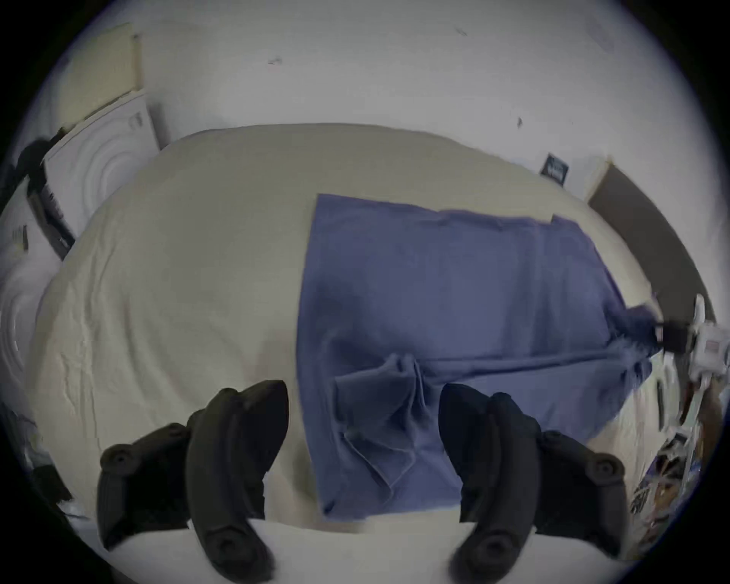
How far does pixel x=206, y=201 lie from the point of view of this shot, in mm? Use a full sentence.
In camera coordinates, pixel x=206, y=201 has a depth of 269 mm.
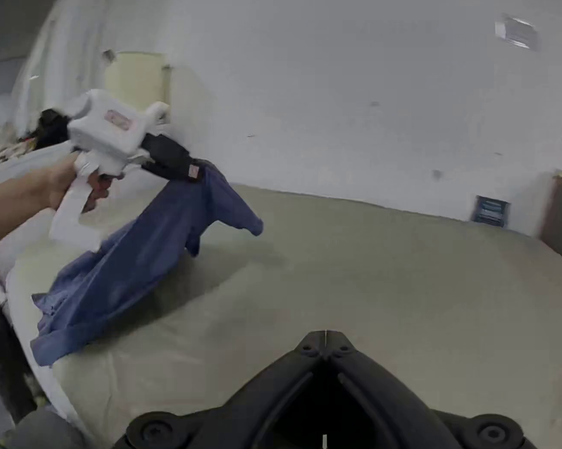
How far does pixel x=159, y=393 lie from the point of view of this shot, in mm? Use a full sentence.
In camera coordinates, pixel x=159, y=393 has a depth of 282 mm.
